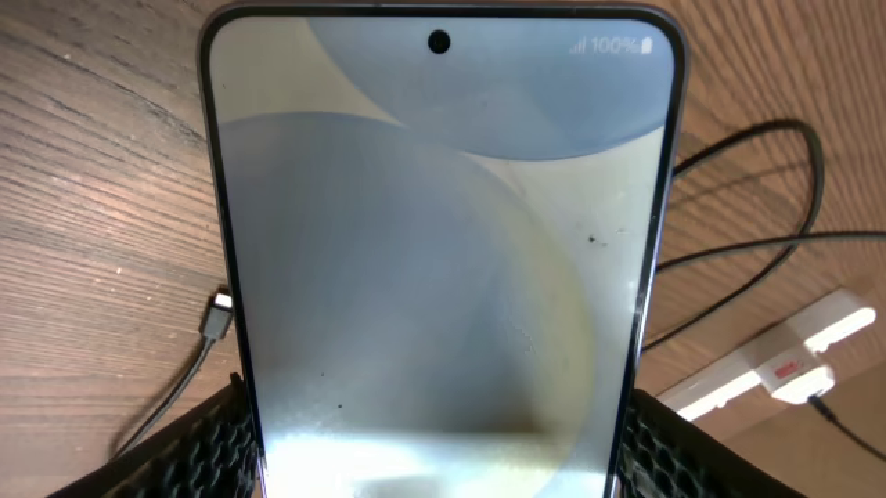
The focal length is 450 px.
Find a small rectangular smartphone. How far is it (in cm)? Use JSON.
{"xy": [440, 136], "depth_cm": 7.1}
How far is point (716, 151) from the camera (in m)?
0.220
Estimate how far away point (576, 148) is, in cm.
7.1
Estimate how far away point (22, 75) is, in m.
0.124
